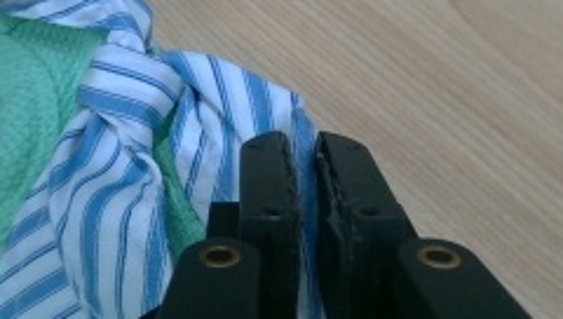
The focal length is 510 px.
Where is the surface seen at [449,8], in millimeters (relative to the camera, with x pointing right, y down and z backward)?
(56, -51, -173)

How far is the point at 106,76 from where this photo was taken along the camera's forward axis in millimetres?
96

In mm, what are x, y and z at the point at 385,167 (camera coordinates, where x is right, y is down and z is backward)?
(30, 2, -151)

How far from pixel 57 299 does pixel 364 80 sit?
0.108 metres

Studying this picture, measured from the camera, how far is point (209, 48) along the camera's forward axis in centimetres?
16.8

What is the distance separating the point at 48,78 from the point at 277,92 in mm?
81

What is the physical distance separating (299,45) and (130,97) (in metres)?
0.083

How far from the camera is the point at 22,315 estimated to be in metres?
0.098

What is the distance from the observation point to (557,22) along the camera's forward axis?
170 millimetres

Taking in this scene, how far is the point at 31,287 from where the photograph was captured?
0.099 meters

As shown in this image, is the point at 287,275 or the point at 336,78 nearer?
the point at 287,275

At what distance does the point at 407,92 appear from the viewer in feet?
0.527

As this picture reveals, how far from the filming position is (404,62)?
0.541ft

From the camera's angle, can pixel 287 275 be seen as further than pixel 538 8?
No

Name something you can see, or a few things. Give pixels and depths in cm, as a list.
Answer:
- collar (116,170): 9.9 cm

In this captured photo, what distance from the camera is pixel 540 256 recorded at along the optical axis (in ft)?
0.464

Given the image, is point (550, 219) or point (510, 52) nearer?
point (550, 219)
